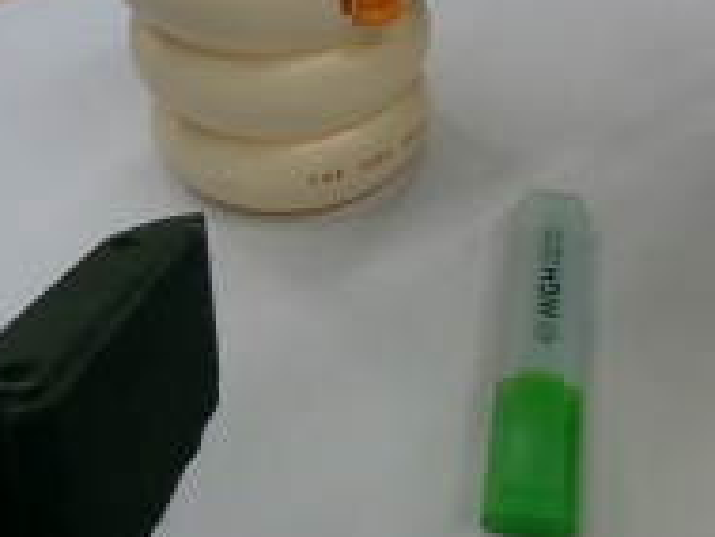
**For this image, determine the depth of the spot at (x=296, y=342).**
10.2 inches

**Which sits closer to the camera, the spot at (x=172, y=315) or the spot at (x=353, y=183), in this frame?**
the spot at (x=172, y=315)

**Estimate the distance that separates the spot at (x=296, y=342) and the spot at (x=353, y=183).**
2.3 inches

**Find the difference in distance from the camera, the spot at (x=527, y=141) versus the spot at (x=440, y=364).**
2.8 inches

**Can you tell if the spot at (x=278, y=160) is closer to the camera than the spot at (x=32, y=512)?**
no

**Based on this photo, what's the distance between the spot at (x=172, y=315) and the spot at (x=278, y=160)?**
7.5 inches

